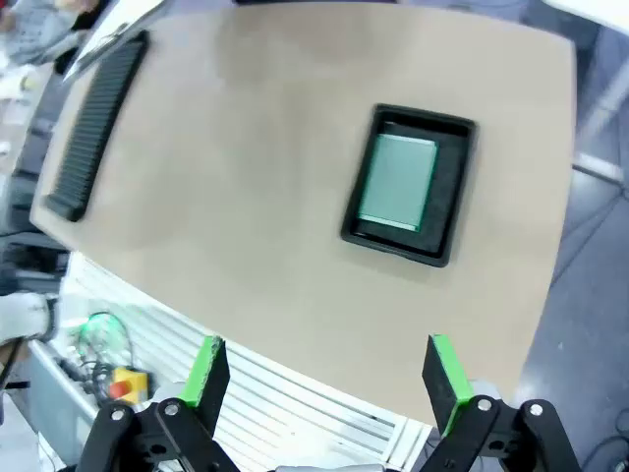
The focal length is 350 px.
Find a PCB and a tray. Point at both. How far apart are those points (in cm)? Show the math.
PCB: at (398, 183), depth: about 44.2 cm
Tray: at (454, 188), depth: about 41.4 cm
Offset in the image plane: about 6.7 cm
Depth offset = 44.2 - 41.4 = 2.8 cm
Distance = sqrt(offset in the image plane^2 + depth offset^2) = sqrt(6.7^2 + 2.8^2) = 7.3 cm
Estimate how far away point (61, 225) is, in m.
0.728
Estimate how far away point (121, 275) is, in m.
0.623
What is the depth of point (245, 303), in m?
0.515
